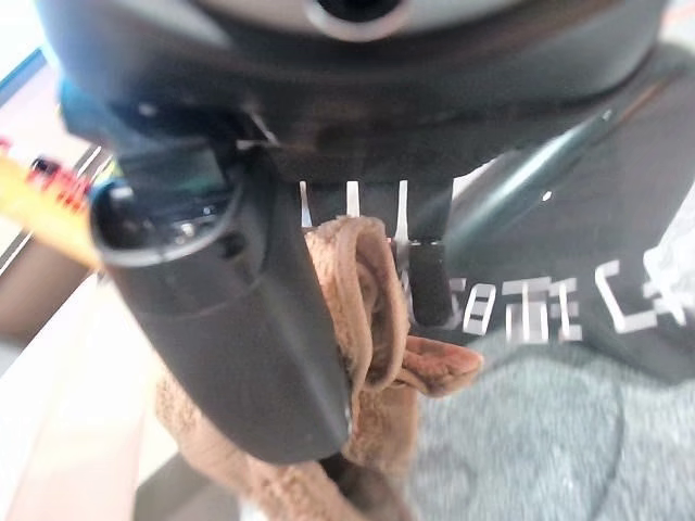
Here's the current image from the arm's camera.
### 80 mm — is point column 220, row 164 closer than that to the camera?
Yes

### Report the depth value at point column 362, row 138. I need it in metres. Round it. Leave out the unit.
0.06

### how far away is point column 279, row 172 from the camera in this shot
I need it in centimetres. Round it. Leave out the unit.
7

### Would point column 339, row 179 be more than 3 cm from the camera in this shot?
Yes

